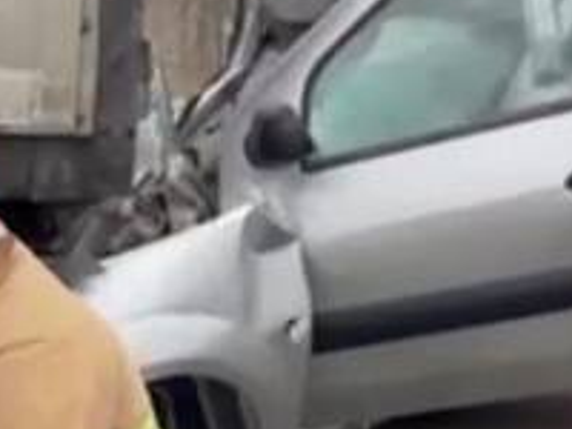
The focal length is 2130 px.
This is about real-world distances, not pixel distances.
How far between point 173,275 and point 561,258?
1.24 metres

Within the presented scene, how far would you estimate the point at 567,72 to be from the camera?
5.98 metres

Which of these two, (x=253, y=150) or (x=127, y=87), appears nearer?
(x=127, y=87)

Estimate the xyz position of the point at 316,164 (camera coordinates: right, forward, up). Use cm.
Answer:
(8, 554, 13)

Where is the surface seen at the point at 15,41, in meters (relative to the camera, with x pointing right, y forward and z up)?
(-0.56, 4.41, 0.36)

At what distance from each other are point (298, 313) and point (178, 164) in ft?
1.63

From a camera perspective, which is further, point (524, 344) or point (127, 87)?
point (524, 344)

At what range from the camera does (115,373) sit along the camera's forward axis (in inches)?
133

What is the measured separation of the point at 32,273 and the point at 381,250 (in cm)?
219

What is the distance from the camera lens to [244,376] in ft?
17.1

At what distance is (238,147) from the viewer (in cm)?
553

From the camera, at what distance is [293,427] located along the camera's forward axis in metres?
5.40

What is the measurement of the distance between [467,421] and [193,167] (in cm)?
239

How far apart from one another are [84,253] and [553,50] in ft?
5.34

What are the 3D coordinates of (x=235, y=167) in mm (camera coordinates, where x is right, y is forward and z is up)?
(-130, 5523, 122)

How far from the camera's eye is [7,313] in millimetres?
3354

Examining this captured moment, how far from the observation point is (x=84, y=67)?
4534 mm

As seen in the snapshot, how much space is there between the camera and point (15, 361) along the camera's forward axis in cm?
327

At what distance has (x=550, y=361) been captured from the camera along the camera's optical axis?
19.3ft

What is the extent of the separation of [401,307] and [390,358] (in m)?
0.14
